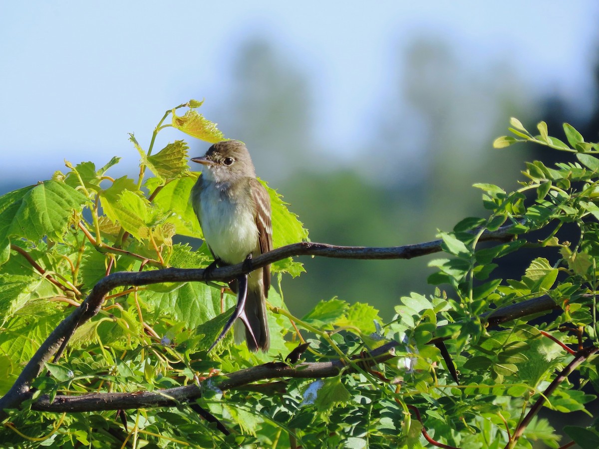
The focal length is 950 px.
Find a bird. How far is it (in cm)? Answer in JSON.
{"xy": [236, 230], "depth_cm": 68.0}
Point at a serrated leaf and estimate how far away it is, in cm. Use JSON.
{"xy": [284, 231], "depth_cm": 58.9}
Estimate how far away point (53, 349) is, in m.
0.460
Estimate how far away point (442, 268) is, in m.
0.394
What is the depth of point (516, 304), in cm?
42.9
